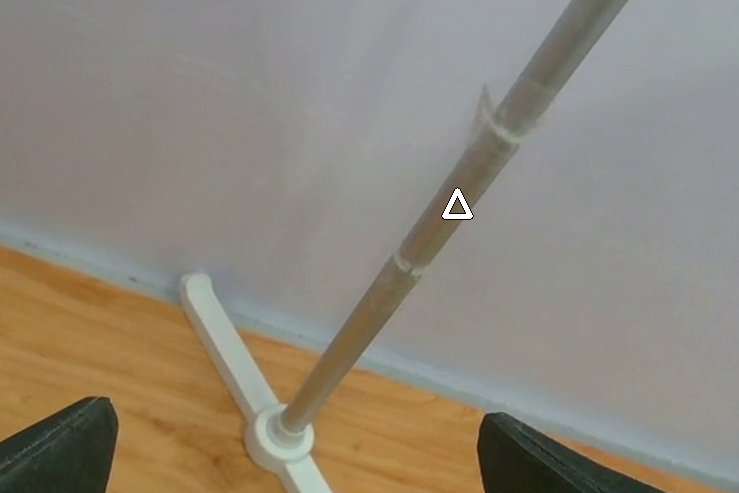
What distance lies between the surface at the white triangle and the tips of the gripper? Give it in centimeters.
23.6 centimeters
